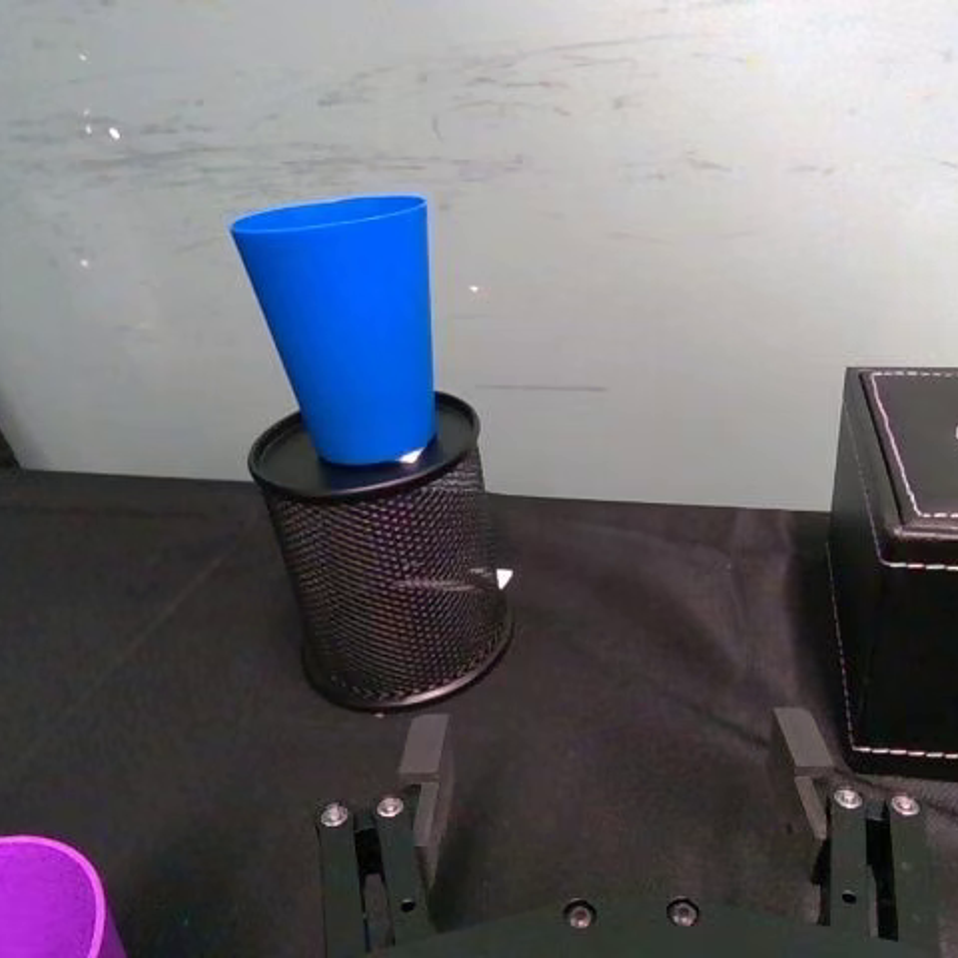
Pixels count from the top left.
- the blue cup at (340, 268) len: 9.4 centimetres
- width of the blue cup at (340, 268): 5.0 centimetres
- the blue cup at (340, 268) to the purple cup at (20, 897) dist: 17.2 centimetres
